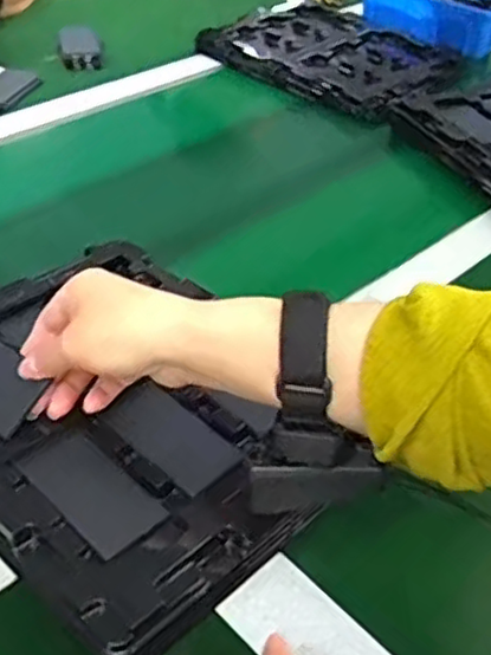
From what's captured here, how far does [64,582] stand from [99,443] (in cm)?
9.4

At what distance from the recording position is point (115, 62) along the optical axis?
3.533 ft

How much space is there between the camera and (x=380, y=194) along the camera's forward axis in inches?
33.91

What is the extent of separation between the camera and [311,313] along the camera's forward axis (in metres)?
0.395

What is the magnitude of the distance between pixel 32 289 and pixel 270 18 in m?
0.661

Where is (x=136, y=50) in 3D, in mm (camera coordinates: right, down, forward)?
(-151, -385, 1102)

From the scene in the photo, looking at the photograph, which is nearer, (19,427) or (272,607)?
(272,607)

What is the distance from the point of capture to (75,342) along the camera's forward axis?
426 mm

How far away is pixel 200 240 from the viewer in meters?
0.939

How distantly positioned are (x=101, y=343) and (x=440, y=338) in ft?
0.564

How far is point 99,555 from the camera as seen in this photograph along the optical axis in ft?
1.356

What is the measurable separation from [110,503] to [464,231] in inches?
16.58

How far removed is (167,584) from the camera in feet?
1.312

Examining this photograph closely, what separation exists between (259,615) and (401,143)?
573mm

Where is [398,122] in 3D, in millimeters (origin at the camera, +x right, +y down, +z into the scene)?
(165, -222, 856)

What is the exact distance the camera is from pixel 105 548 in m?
0.416

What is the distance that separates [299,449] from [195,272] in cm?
57.2

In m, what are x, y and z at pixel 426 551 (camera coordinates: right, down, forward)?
(0.099, 0.123, 0.438)

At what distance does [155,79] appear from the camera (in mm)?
961
